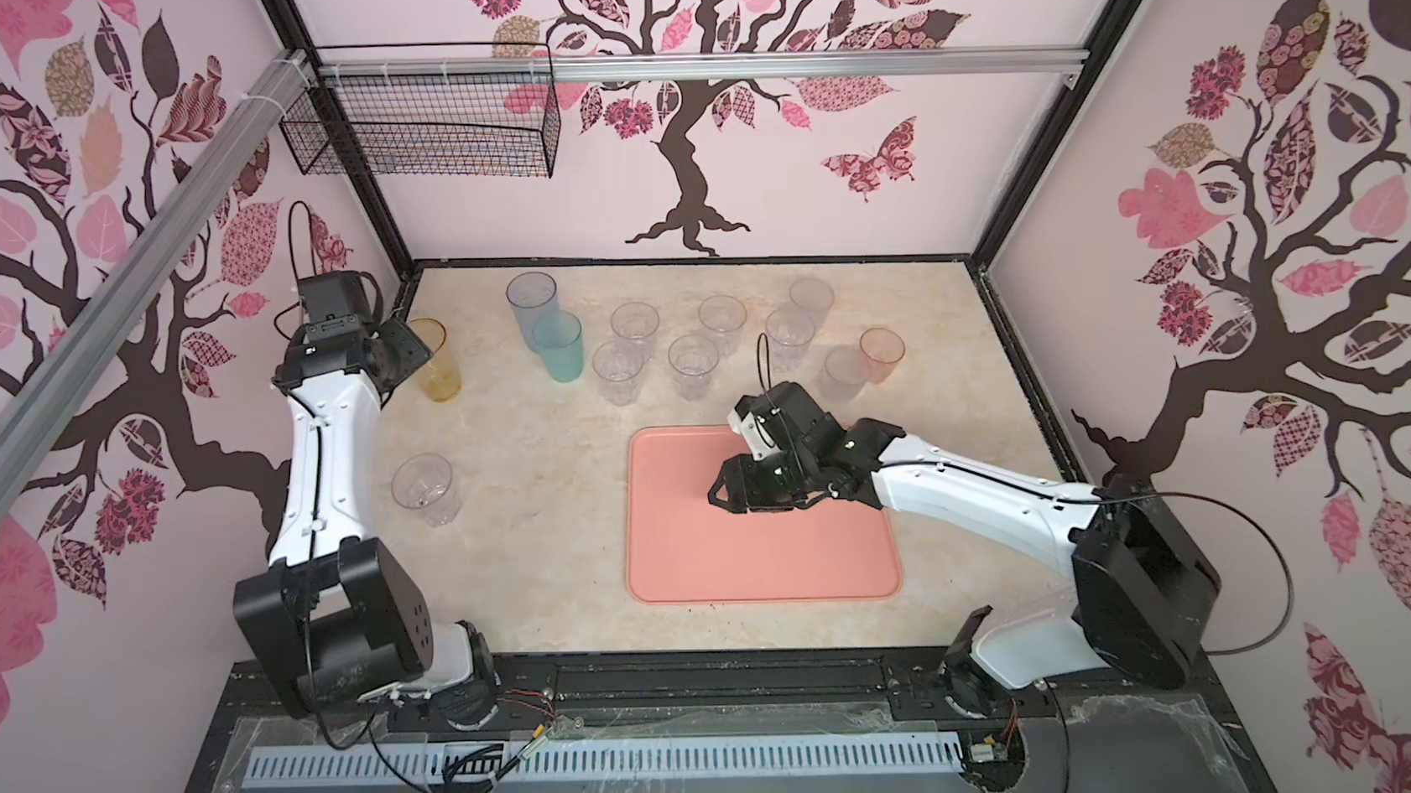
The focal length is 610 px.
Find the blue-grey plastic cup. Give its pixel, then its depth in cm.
(532, 296), 104.3 cm
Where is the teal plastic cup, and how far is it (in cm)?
(559, 336), 108.3 cm
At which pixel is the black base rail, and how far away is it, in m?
(275, 725), 0.748 m
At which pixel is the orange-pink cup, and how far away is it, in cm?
(882, 349), 100.6 cm
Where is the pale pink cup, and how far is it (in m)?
(846, 373), 1.051 m
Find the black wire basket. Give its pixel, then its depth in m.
(507, 125), 0.811 m
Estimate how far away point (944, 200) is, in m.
1.210
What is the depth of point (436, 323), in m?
0.958
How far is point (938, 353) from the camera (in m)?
1.099
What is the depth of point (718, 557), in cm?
85.5
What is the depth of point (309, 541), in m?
0.423
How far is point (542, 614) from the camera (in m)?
0.822
